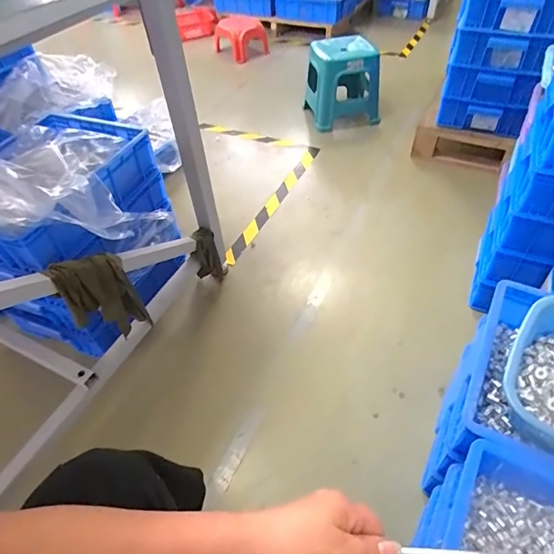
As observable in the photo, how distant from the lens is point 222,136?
171.2 cm

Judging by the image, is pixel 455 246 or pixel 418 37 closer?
pixel 455 246

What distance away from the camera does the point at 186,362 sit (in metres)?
0.98

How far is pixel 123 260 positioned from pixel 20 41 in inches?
16.93

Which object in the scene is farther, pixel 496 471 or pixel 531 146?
pixel 531 146

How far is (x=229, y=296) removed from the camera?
1113mm

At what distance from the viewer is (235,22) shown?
2228 mm

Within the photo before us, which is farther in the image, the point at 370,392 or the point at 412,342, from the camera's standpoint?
the point at 412,342

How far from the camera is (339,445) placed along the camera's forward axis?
855 millimetres

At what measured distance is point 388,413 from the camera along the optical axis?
2.913ft

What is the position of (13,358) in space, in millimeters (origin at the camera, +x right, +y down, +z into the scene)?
(-700, 217, 1079)

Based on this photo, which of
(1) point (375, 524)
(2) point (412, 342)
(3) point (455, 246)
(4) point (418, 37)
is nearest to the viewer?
(1) point (375, 524)

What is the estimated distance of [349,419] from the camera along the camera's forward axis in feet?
2.94

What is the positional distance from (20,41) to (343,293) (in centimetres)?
88.1

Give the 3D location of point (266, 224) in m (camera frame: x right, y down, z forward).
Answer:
(-0.035, -0.170, 1.305)

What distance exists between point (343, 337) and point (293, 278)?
9.05 inches

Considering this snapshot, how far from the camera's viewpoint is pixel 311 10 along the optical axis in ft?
7.41

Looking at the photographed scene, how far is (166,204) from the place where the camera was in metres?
1.08

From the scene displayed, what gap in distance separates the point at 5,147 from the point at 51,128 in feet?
0.36

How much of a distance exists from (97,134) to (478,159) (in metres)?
1.26

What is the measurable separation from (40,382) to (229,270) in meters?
0.61

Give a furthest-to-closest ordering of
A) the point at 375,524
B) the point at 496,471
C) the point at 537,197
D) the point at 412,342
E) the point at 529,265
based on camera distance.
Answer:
the point at 412,342 → the point at 529,265 → the point at 537,197 → the point at 496,471 → the point at 375,524

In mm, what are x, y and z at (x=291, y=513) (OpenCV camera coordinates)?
(11, 185, 318)
